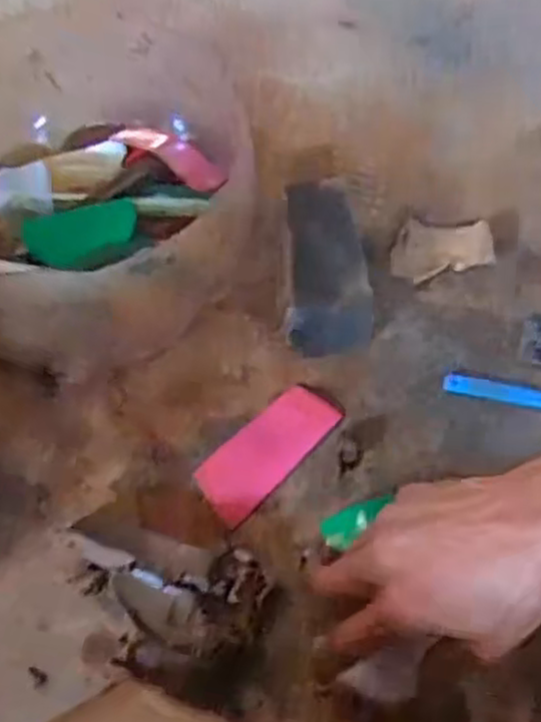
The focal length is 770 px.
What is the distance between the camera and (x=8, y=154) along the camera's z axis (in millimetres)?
632

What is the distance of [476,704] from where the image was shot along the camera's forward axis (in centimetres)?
42.6

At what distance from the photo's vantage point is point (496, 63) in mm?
719

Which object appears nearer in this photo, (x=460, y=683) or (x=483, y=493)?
(x=483, y=493)

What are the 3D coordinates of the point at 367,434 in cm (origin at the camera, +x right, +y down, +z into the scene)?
(6.7, 5.2, 52.6)

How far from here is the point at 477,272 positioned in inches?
23.04

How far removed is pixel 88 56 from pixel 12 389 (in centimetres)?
25.4

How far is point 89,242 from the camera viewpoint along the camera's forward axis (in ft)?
1.906

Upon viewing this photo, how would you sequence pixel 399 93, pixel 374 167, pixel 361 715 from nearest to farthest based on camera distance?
pixel 361 715
pixel 374 167
pixel 399 93

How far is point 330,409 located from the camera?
1.743 ft

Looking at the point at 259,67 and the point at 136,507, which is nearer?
the point at 136,507

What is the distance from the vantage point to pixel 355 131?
2.202 feet

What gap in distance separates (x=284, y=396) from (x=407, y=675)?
0.203 m

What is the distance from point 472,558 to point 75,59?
0.463m

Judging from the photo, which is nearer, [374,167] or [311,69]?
[374,167]

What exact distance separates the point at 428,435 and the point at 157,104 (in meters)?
0.335

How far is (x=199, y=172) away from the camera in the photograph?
602 millimetres

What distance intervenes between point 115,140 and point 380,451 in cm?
31.5

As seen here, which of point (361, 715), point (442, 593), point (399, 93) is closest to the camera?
point (442, 593)

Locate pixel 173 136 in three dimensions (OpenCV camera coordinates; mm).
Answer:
(-72, -166, 602)

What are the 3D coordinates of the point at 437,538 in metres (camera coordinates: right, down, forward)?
(0.083, 0.089, 0.373)

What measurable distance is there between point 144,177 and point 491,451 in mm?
325

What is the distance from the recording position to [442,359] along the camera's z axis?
0.549 m
